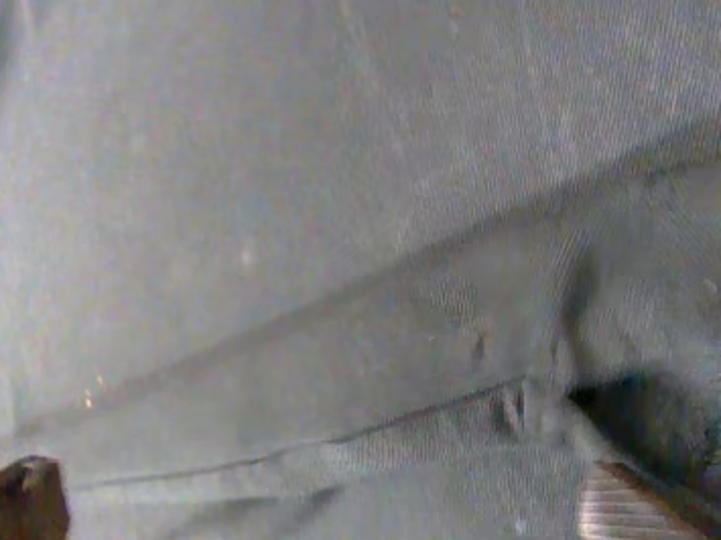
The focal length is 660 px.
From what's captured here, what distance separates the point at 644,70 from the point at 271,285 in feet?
0.409

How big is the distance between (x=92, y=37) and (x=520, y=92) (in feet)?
0.651

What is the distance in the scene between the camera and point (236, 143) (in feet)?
0.707

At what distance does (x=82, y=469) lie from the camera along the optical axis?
311mm

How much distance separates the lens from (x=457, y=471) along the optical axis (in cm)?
17.3

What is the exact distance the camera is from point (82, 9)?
271 millimetres

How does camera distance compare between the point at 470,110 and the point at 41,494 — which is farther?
the point at 470,110

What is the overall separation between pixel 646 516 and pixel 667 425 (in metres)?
0.063

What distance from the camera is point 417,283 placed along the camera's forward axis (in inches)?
6.89

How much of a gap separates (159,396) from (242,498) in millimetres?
57

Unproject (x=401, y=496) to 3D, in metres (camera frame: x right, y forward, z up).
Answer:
(0.011, 0.187, -0.063)

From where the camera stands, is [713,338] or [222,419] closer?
[713,338]

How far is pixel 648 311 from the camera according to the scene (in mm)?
138

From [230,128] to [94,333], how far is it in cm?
13.1

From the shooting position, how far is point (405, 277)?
17.8 cm

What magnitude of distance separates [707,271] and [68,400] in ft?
0.943

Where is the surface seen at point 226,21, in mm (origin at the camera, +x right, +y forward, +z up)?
(-44, 212, 82)

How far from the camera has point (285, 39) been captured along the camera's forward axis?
19.6 cm

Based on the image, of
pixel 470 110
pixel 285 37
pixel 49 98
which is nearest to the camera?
pixel 470 110

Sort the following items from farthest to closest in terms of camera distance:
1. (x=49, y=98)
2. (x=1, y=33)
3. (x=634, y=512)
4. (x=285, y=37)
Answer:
(x=1, y=33)
(x=49, y=98)
(x=285, y=37)
(x=634, y=512)

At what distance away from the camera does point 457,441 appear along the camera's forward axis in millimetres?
172

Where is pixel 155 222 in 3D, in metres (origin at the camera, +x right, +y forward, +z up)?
(-0.080, 0.251, 0.019)

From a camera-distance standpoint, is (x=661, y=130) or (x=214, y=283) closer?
(x=661, y=130)
